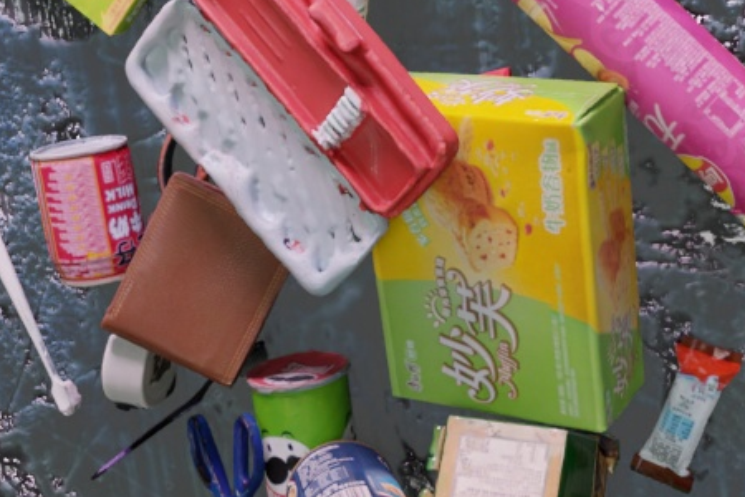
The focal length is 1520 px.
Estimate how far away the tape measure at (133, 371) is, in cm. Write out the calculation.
Endpoints: (100, 373), (176, 373)
Physical size ≈ 5.4 cm
Size in the image = 176 − 100 = 76 px
Depth = focal length × physical size ÷ size in the image = 1520 × 5.4 ÷ 76 = 108.0 cm
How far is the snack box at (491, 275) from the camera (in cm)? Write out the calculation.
Endpoints: (506, 77), (509, 418)
Physical size ≈ 21.4 cm
Size in the image = √((509 − 506)² + (418 − 77)²) = 341 px
Depth = focal length × physical size ÷ size in the image = 1520 × 21.4 ÷ 341 = 95.4 cm
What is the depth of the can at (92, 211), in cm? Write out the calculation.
Endpoints: (76, 138), (105, 284)
Physical size ≈ 10.2 cm
Size in the image = √((105 − 76)² + (284 − 138)²) = 149 px
Depth = focal length × physical size ÷ size in the image = 1520 × 10.2 ÷ 149 = 104.1 cm
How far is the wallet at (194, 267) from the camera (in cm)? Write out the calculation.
Endpoints: (226, 196), (149, 352)
Physical size ≈ 11.8 cm
Size in the image = √((226 − 149)² + (352 − 196)²) = 174 px
Depth = focal length × physical size ÷ size in the image = 1520 × 11.8 ÷ 174 = 103.1 cm
